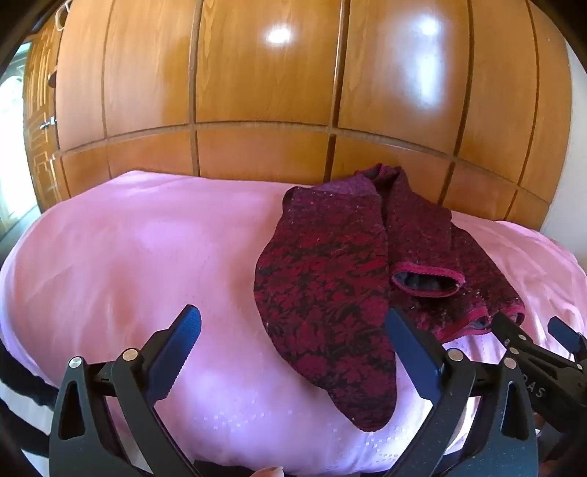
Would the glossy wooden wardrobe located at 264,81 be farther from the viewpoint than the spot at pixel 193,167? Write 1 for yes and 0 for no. 0
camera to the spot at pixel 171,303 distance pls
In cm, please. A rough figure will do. 22 cm
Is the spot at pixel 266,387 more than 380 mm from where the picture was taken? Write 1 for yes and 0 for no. 0
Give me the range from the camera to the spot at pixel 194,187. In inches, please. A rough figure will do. 19 in
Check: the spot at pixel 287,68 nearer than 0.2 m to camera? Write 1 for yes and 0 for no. 0
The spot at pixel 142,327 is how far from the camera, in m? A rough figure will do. 0.19 m
